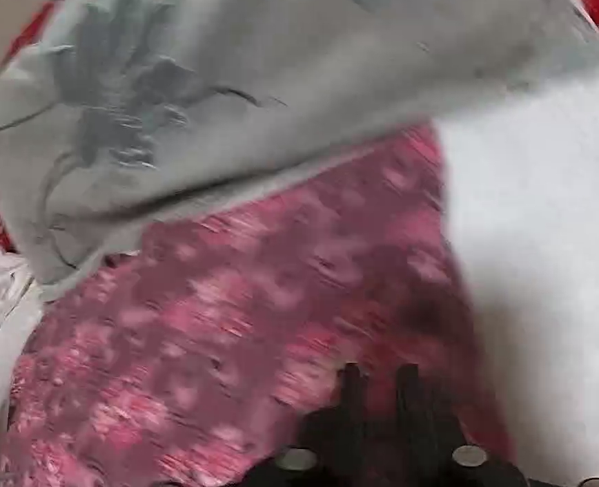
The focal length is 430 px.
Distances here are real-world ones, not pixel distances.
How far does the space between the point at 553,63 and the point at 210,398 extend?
0.968 feet

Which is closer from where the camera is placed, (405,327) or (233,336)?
(405,327)

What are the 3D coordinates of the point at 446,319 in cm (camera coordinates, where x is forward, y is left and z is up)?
(16.9, -6.2, -3.2)

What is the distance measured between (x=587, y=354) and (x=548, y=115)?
6.27 inches

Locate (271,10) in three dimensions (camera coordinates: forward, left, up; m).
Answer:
(0.256, 0.024, 0.157)

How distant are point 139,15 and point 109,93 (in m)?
0.070

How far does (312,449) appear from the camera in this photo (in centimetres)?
8.6

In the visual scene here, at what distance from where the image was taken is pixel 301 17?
0.255 meters

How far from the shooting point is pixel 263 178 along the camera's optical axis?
332 millimetres

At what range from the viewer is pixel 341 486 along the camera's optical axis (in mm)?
77

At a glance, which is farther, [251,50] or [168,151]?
[168,151]

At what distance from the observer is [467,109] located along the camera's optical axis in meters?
0.265

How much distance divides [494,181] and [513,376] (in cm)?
11.2

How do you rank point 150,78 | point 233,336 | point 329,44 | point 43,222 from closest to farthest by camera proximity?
point 233,336, point 329,44, point 150,78, point 43,222

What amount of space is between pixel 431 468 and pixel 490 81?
10.23 inches

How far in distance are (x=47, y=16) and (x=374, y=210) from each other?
424 millimetres

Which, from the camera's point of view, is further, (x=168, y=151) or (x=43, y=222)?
(x=43, y=222)

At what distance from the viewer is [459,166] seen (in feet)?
0.763

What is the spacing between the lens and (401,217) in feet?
0.714

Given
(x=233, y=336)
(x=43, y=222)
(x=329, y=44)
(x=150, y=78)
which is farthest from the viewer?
(x=43, y=222)

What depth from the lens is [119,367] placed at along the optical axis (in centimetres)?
25.7

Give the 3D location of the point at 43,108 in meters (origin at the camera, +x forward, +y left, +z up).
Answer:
(0.344, 0.255, 0.131)

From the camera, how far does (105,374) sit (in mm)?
260
